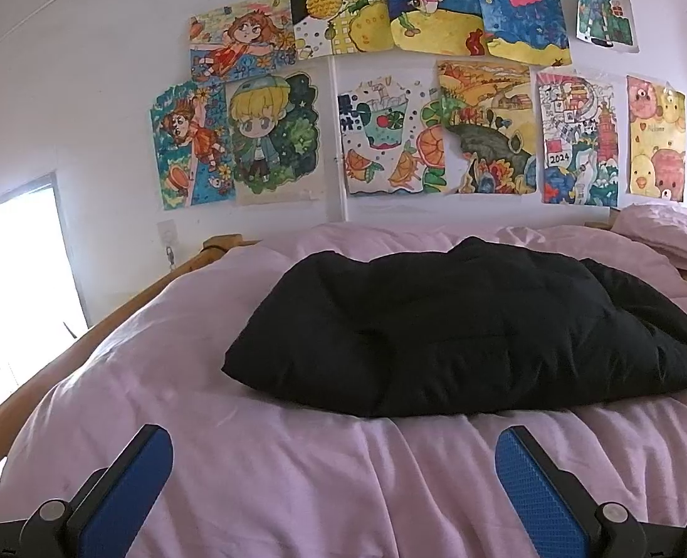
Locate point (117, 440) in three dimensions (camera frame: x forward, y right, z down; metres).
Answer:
(0.241, -0.175, 0.122)

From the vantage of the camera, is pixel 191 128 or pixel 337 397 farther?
pixel 191 128

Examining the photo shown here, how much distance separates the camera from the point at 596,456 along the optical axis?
0.762 feet

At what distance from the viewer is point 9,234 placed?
1035 mm

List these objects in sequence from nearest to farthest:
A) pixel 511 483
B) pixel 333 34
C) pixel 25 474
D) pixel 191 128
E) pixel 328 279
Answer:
pixel 511 483, pixel 25 474, pixel 328 279, pixel 333 34, pixel 191 128

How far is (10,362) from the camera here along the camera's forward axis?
1.045 meters

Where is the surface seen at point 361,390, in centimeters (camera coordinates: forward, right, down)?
(28.5, 1.4, 8.5)

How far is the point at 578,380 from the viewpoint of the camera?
27.3 cm

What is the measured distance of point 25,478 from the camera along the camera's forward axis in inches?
7.75

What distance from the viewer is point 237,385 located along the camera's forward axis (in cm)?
31.1

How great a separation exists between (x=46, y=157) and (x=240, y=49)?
753mm

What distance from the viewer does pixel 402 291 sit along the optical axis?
37.9 cm

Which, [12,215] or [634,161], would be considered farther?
[12,215]

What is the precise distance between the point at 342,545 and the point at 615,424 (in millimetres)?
257

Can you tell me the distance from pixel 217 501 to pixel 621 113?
1.248 metres

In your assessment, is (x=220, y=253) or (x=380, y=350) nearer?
(x=380, y=350)

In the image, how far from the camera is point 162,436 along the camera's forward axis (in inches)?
3.71

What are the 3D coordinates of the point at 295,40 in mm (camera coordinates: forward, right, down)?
(826, -113, -602)

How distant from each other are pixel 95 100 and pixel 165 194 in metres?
0.414

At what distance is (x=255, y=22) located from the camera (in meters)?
0.822

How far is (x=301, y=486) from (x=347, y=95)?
0.888 m

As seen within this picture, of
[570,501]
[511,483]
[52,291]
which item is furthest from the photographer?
[52,291]

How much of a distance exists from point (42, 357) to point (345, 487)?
1.512 metres
